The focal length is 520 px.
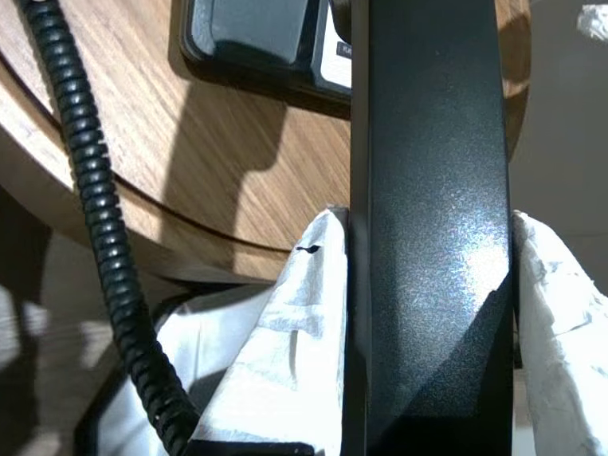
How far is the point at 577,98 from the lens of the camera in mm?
997

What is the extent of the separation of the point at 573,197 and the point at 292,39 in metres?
0.930

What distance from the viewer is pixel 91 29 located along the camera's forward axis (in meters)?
0.258

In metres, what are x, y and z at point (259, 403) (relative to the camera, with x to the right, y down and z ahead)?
(-0.006, 0.022, 0.066)

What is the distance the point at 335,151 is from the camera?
0.321 m

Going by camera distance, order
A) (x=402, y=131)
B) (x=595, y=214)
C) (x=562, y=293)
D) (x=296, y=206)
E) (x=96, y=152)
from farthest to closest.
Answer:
(x=595, y=214), (x=296, y=206), (x=96, y=152), (x=402, y=131), (x=562, y=293)

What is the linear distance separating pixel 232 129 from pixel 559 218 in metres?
0.952

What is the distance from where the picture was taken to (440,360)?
0.086 m

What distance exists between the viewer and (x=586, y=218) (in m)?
0.990

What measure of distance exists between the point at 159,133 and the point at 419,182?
20.2 cm

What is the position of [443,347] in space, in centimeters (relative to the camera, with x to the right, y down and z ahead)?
(2.4, 2.1, 8.7)

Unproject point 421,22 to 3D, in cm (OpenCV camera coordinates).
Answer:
(2.4, -4.2, 10.4)

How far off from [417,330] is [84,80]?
20.2 centimetres

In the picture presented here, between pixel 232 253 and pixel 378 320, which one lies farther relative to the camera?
pixel 232 253

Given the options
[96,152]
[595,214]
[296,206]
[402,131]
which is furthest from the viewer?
[595,214]

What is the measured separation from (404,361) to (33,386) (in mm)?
844

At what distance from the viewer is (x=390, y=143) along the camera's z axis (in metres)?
0.096

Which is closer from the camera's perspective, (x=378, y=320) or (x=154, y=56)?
(x=378, y=320)

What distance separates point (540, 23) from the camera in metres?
1.045

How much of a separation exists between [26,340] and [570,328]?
2.816ft

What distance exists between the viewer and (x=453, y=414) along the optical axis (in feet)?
0.279

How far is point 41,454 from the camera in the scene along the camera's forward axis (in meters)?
0.797

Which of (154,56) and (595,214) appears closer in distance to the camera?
(154,56)
